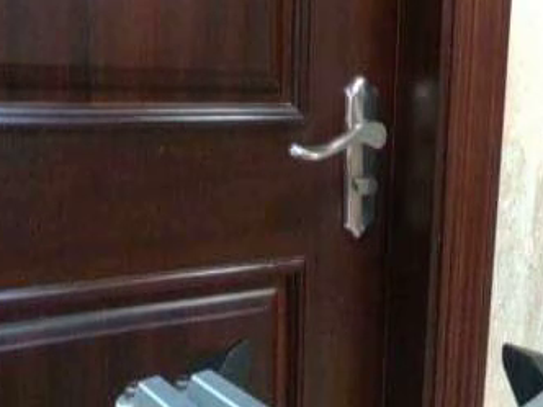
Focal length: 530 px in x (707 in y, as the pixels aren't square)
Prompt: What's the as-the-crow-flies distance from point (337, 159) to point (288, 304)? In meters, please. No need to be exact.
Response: 0.15m

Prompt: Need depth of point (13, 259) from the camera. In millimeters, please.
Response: 600mm

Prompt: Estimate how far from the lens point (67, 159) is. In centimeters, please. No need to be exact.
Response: 60cm

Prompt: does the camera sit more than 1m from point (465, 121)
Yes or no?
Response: no

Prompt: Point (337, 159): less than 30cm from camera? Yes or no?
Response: no

